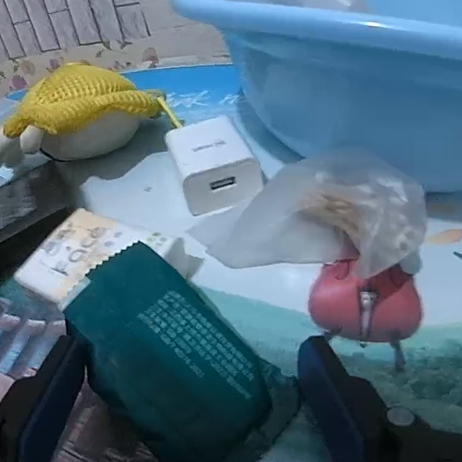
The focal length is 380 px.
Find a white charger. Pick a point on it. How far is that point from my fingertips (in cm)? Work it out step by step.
Where the fingertips would meet: pixel (194, 344), depth ≈ 12.9 cm
White charger: pixel (215, 170), depth ≈ 16.9 cm
Forward = object depth - fingertip depth = 16.9 - 12.9 = 4.0 cm
Right of the fingertips ≈ 1.0 cm
Down from the fingertips ≈ -6.8 cm
Distance = sqrt(forward^2 + right^2 + down^2) = sqrt(4.0^2 + 1.0^2 + (-6.8)^2) = 8.0 cm
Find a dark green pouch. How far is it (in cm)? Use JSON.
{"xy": [178, 349], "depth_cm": 11.4}
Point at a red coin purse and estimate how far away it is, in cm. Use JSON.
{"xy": [366, 306], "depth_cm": 13.1}
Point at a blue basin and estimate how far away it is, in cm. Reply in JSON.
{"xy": [400, 84], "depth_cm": 10.7}
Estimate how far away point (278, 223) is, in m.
0.169
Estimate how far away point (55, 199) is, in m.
0.185
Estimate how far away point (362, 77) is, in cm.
11.2
